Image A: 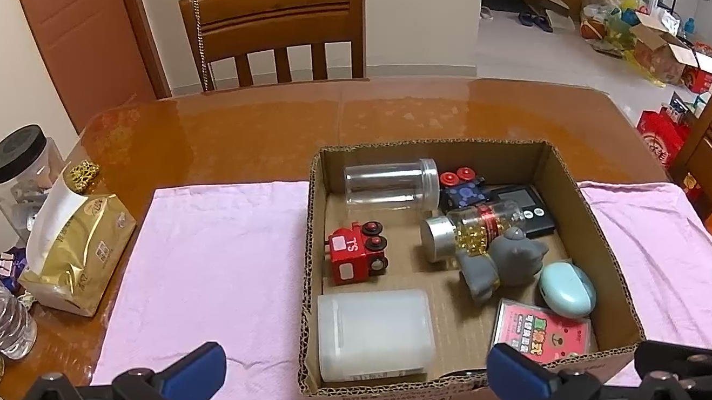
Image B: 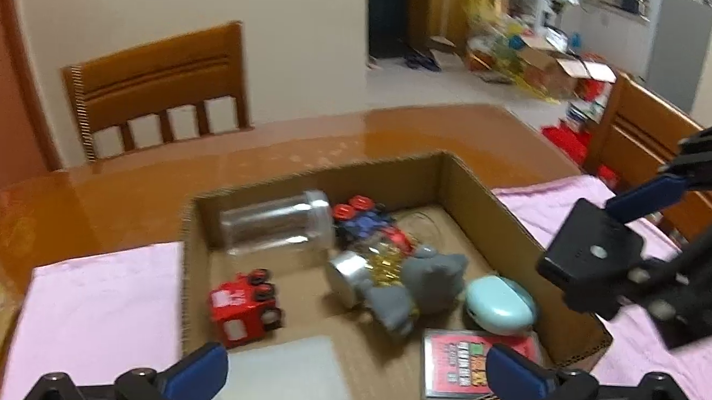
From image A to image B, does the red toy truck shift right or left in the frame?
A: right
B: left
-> B
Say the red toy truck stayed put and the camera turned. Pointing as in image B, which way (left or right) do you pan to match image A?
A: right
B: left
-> B
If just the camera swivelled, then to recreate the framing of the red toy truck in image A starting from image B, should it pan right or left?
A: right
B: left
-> B
